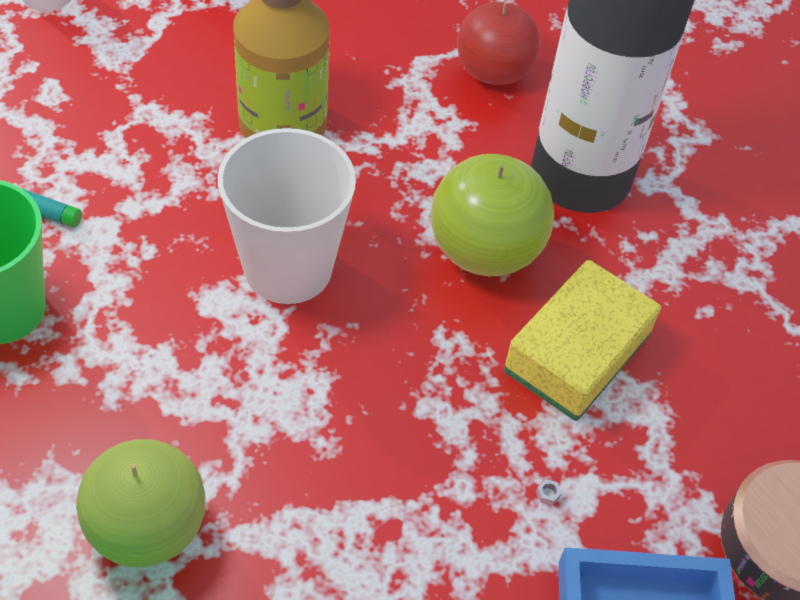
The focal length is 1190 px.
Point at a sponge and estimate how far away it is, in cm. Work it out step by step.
Location: (581, 339)
Opposite edges: (535, 392), (626, 284)
Span in pixels = sqrt((626 - 535)**2 + (392 - 284)**2) = 141 px
True span ~ 9.5 cm
Distance from the camera = focal length * true span / span in pixels = 1190 * 9.5 / 141 = 80.2 cm
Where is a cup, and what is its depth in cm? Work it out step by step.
Location: (287, 197)
Opposite edges: (271, 130), (320, 291)
Span in pixels = sqrt((320 - 271)**2 + (291 - 130)**2) = 168 px
True span ~ 11.2 cm
Distance from the camera = focal length * true span / span in pixels = 1190 * 11.2 / 168 = 79.3 cm
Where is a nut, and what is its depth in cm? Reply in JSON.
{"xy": [550, 486], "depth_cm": 72.9}
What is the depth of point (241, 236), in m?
0.743
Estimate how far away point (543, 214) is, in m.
0.780
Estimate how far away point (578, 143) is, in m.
0.812
